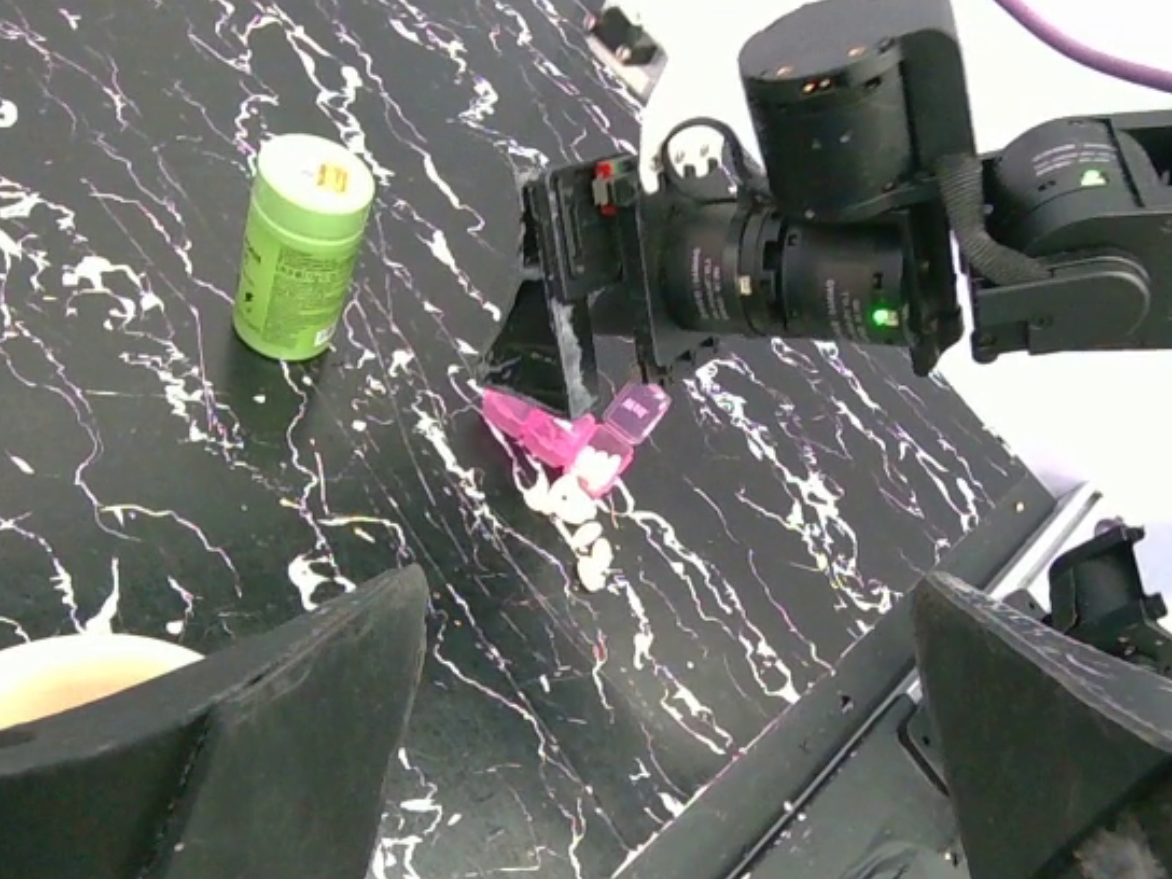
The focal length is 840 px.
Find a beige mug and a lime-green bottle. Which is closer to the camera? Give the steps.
Beige mug: at (39, 677), depth ≈ 20.2 cm
Lime-green bottle: at (313, 190), depth ≈ 36.7 cm
Comparison: 20.2 < 36.7
Closer to the camera: beige mug
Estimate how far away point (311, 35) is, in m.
0.586
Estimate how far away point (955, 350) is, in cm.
80.0
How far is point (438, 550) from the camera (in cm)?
42.3
